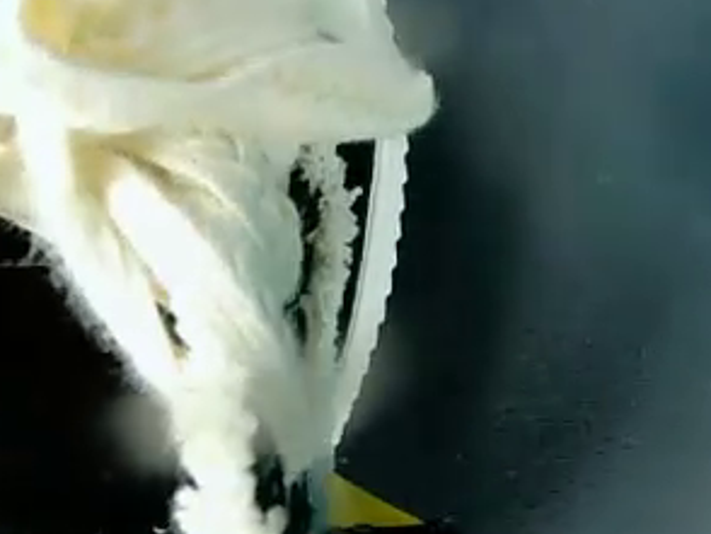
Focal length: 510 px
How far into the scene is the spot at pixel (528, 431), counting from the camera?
0.127 m
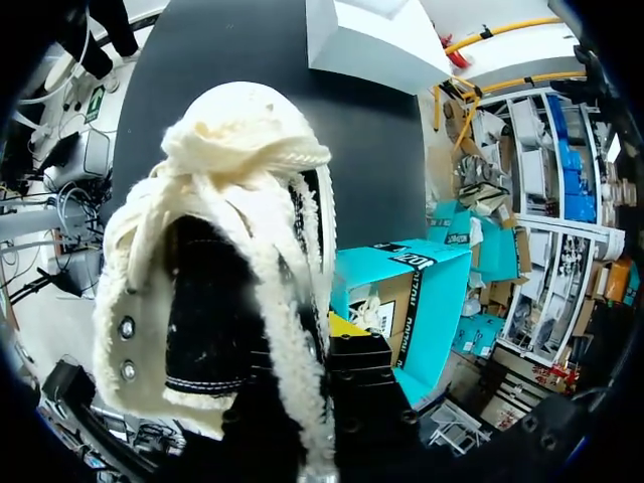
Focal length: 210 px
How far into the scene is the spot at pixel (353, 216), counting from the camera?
0.411 m
